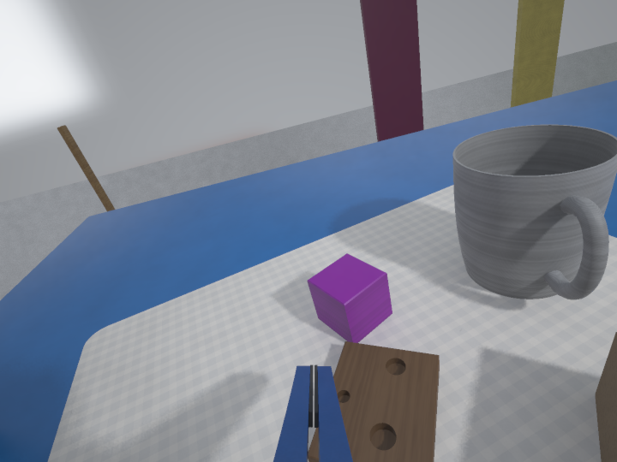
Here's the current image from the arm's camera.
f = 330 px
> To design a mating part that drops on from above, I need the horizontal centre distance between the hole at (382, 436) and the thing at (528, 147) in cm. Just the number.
16.7
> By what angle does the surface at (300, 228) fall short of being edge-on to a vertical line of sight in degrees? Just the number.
90
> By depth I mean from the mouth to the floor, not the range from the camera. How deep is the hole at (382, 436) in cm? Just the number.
0.6
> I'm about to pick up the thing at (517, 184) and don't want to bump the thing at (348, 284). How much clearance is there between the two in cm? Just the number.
6.1
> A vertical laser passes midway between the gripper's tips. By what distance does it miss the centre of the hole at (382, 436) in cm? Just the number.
3.0
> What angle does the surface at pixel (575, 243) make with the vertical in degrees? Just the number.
4
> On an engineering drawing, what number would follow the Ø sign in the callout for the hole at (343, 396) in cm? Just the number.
0.8
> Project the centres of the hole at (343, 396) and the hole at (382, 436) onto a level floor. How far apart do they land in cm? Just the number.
2.9
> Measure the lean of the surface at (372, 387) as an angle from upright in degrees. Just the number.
90
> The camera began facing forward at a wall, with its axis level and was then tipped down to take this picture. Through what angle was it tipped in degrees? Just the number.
30
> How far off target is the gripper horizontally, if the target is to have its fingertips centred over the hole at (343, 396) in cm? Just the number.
1.2
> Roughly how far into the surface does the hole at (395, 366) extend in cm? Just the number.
0.5
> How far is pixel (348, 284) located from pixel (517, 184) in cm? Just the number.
11.3
